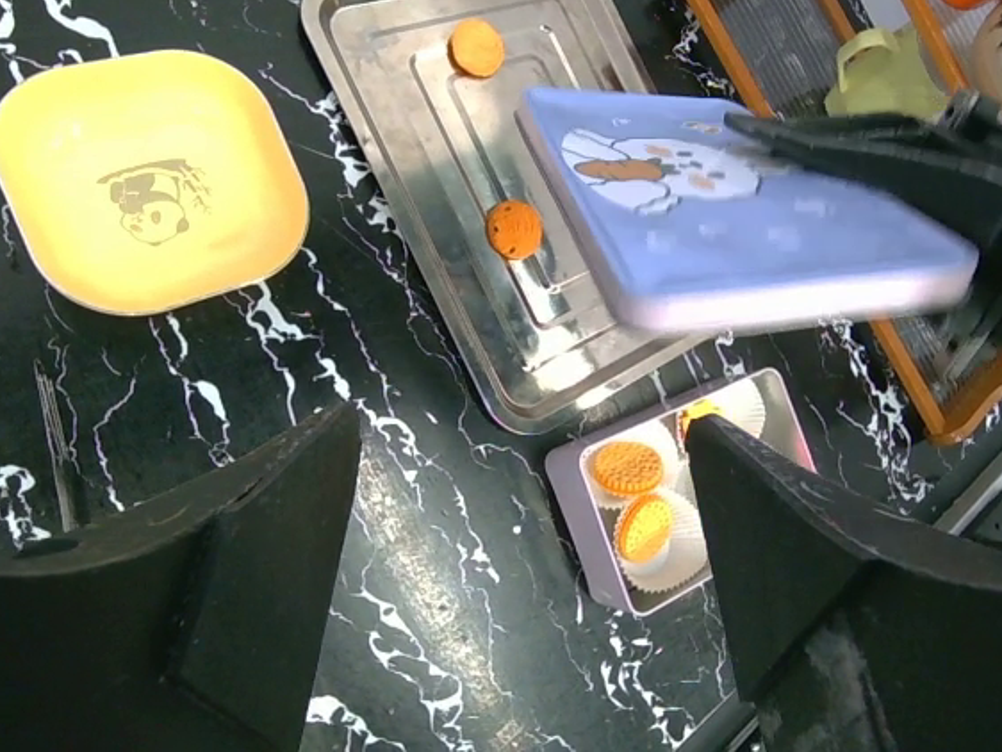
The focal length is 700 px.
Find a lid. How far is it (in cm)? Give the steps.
Location: (705, 234)
Edge pixels: (561, 207), (949, 233)
Size in the image = sqrt((949 - 561)^2 + (233 - 207)^2) = 389 px
Physical size ≈ 12.9 cm
Depth = focal length * physical size / size in the image = 700 * 12.9 / 389 = 23.2 cm
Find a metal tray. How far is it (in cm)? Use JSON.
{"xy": [542, 346], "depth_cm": 50.3}
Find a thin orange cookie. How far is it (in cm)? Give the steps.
Location: (475, 43)
Edge pixels: (455, 27), (498, 70)
Size in the image = sqrt((498 - 455)^2 + (70 - 27)^2) = 61 px
Physical size ≈ 4.4 cm
Depth = focal length * physical size / size in the image = 700 * 4.4 / 61 = 50.5 cm
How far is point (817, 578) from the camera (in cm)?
8.4
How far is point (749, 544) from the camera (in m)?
0.109
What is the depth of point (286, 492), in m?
0.102
